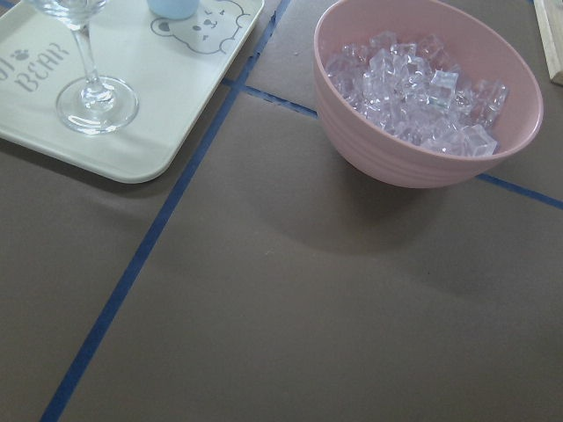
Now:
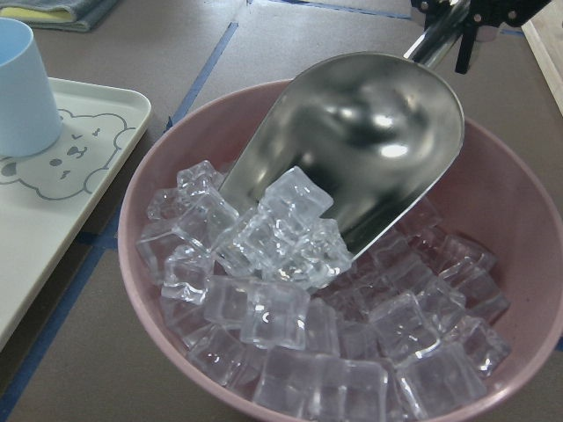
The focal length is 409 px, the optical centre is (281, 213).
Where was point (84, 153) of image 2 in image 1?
[215, 25]
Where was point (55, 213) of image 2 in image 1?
[204, 62]
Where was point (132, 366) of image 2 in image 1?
[267, 156]
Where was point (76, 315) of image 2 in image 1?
[228, 124]
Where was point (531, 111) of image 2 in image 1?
[527, 57]
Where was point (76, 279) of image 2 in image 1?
[224, 104]
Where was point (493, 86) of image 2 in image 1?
[503, 35]
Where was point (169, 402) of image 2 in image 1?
[291, 177]
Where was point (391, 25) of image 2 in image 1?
out of view
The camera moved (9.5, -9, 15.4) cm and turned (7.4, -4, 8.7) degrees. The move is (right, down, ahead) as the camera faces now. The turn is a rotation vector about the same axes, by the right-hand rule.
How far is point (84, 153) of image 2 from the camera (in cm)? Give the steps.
In image 1: (215, 25)
Lens distortion: small
Corrected for the turn = (215, 25) rotated by (-7.4, 4, -8.7) degrees = (224, 96)
Disparity in x = 224 − 84 = 140 px
Pixels from centre = 224 − 281 = -57 px
Depth = (focal length × move right − pixels from centre × move ahead) ÷ disparity = (409 × 9.5 − (-57) × 15.4) ÷ 140 = (3885.5 − (-877.8)) ÷ 140 = 4763.3 ÷ 140 = 34.0 cm
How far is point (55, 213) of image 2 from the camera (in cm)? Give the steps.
In image 1: (204, 62)
Lens distortion: small
Corrected for the turn = (204, 62) rotated by (-7.4, 4, -8.7) degrees = (218, 131)
Disparity in x = 218 − 55 = 163 px
Pixels from centre = 218 − 281 = -63 px
Depth = (focal length × move right − pixels from centre × move ahead) ÷ disparity = (409 × 9.5 − (-63) × 15.4) ÷ 163 = (3885.5 − (-970.2)) ÷ 163 = 4855.7 ÷ 163 = 29.8 cm
